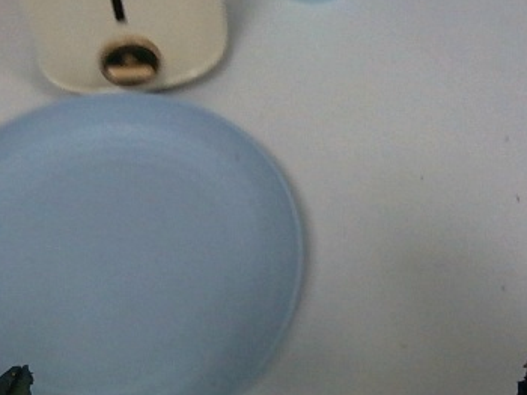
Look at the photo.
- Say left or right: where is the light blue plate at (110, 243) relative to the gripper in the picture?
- Left
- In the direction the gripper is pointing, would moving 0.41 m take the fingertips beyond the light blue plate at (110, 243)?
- Yes
